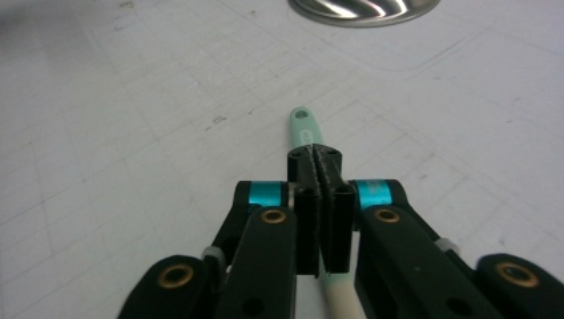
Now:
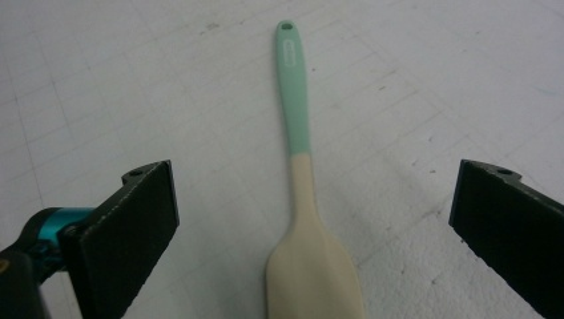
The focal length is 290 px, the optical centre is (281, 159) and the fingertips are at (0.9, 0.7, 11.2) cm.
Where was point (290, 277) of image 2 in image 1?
out of view
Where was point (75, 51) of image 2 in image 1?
[70, 161]
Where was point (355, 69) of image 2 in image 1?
[387, 156]
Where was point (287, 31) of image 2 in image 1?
[303, 119]
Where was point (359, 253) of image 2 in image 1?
out of view
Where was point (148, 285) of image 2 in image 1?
out of view
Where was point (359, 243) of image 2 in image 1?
out of view
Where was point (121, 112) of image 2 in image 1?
[117, 233]
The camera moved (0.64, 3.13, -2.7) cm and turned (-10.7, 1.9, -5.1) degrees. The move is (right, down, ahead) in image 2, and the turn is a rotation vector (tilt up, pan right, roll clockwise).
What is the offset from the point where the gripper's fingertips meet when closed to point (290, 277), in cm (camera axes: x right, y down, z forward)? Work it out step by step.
Same point in image 1: out of view, so can't triangulate
Estimated depth ≈ 13.0 cm
Right of the camera = (x - centre x) × depth / focal length = (290 - 281) × 13.0 / 290 = 0.4 cm
Down from the camera = (y - centre y) × depth / focal length = (277 - 159) × 13.0 / 290 = 5.3 cm
From the fingertips = (right, down, depth) - fingertips = (0.4, 5.3, 13.0) - (0.9, 0.7, 11.2) = (-0.5, 4.6, 1.8) cm
Between the fingers? no
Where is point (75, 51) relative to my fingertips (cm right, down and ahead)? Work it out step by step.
Same point in image 1: (70, 161)
Lens distortion: small
Corrected for the turn = (70, 161) rotated by (10.7, -1.9, 5.1) degrees = (53, 85)
Disparity in y = 85 - 51 = 34 px
Pixels from centre = 85 - 159 = -74 px
Depth = (focal length × move down - pixels from centre × move ahead) / disparity = (290 × 3.13 - (-74) × (-2.7)) / 34 = (907.7 - 199.8) / 34 = 707.9 / 34 = 20.8 cm
Right of the camera ≈ -15.0 cm
Down from the camera ≈ -7.8 cm
From the fingertips = (right, down, depth) - fingertips = (-15.0, -7.8, 20.8) - (0.9, 0.7, 11.2) = (-15.9, -8.5, 9.6) cm
Between the fingers? no
